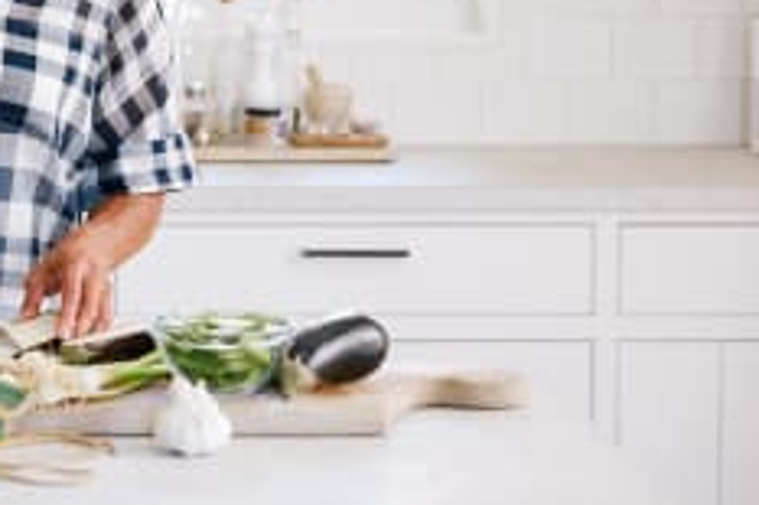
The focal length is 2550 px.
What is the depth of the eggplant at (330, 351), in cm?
274.4
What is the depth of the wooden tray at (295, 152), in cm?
484.0
